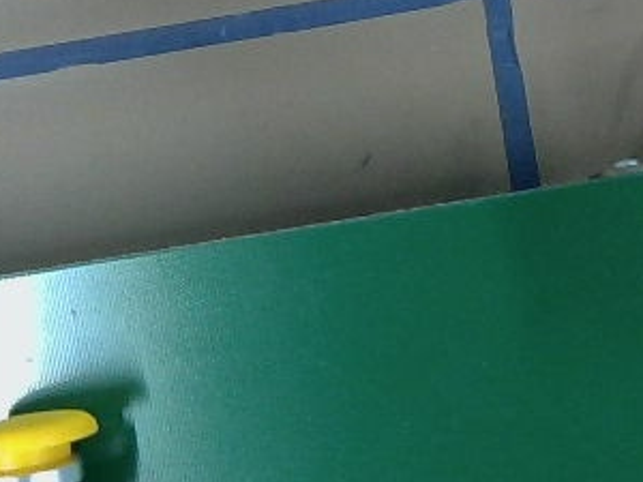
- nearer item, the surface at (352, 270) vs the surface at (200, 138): surface at (352, 270)
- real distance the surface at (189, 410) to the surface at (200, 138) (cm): 11.5
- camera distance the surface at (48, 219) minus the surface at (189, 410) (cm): 8.1
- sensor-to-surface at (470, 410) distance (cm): 27.8
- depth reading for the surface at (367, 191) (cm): 35.6
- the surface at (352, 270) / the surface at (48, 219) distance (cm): 14.0
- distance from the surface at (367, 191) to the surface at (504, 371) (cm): 10.2
